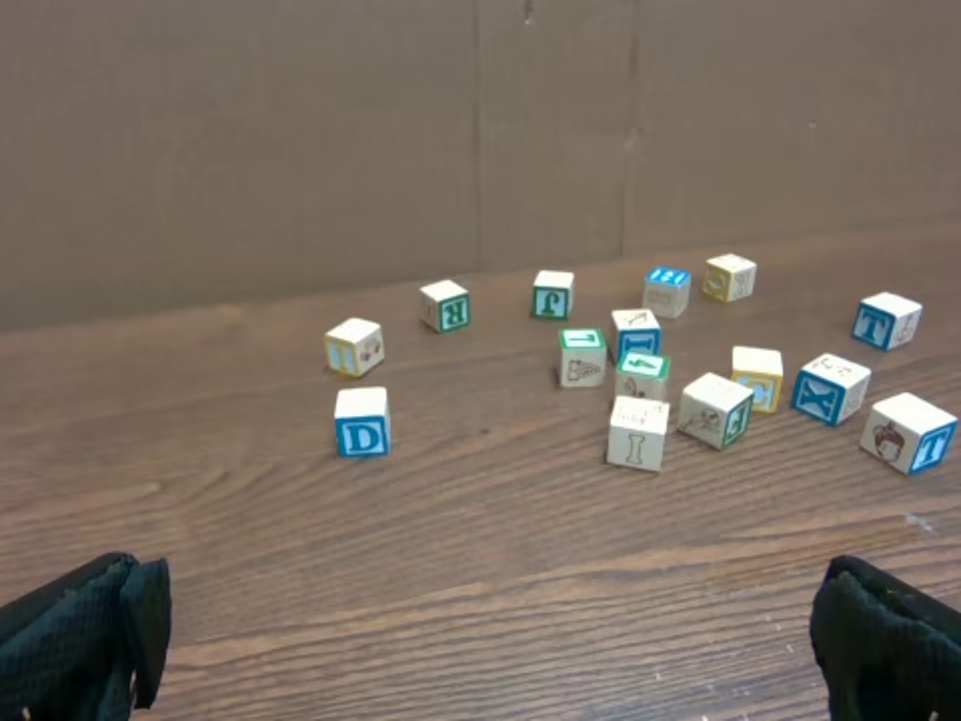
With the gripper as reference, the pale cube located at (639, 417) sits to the right.
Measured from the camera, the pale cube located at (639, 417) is 369 millimetres away.
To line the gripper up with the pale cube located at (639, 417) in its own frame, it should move 98 millimetres right and 118 millimetres down.
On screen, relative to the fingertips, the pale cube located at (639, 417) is higher.
